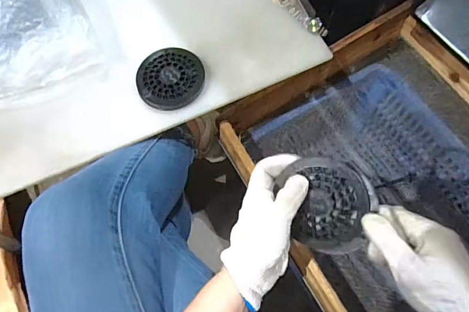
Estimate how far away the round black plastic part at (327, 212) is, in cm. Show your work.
Edge pixels: (276, 191), (374, 191)
Actual size ≈ 10.5 cm
Apparent size = 374 - 276 = 98 px
Focal length ≈ 370 px
Depth = focal length × actual size / apparent size = 370 × 10.5 / 98 = 39.6 cm
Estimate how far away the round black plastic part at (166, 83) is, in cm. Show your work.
Edge pixels: (135, 79), (205, 79)
Actual size ≈ 10.2 cm
Apparent size = 205 - 135 = 70 px
Depth = focal length × actual size / apparent size = 370 × 10.2 / 70 = 53.9 cm
